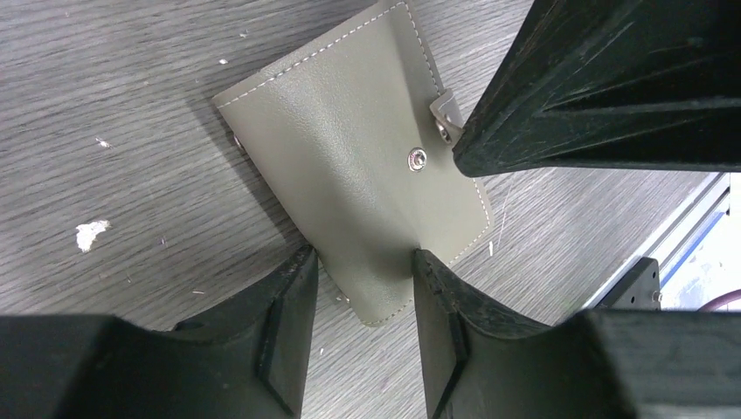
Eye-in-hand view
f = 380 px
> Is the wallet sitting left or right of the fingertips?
left
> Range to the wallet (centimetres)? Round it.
12 cm
